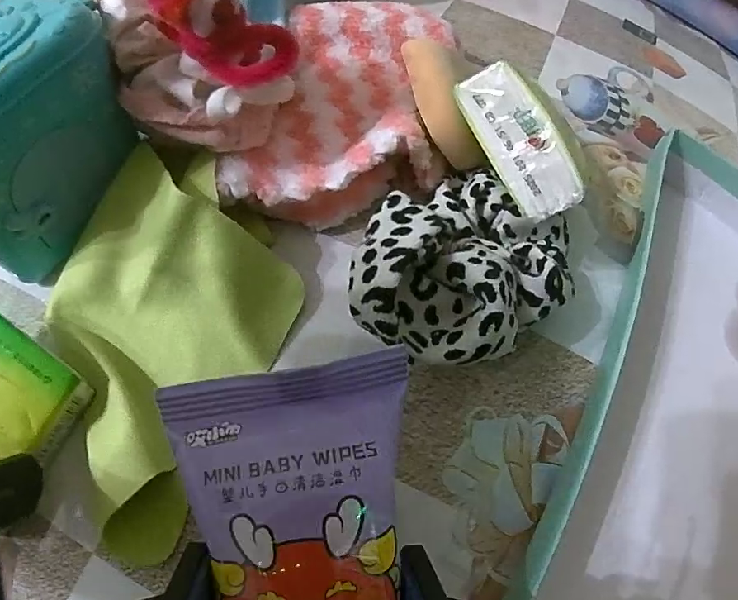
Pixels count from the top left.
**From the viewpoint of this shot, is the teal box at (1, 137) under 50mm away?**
Nope

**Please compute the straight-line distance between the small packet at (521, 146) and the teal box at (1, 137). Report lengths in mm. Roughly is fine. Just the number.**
151

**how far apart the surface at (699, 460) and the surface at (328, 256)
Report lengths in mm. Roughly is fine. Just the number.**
155

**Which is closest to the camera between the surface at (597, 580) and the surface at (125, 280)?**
surface at (597, 580)

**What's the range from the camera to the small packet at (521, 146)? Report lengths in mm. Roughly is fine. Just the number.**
144

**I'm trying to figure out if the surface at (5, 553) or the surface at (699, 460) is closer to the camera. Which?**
surface at (5, 553)

